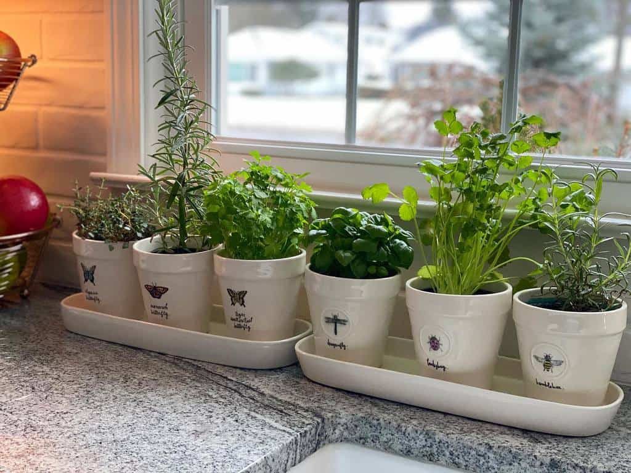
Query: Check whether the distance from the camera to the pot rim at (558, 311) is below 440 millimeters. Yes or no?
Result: no
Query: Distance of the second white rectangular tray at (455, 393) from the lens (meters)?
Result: 1.077 meters
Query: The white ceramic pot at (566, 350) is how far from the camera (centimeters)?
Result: 104.0 centimeters
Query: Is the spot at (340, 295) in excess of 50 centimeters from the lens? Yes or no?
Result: yes
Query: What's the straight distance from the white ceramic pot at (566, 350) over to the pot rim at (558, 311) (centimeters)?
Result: 3.8 centimeters
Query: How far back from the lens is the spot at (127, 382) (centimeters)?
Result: 115.4 centimeters
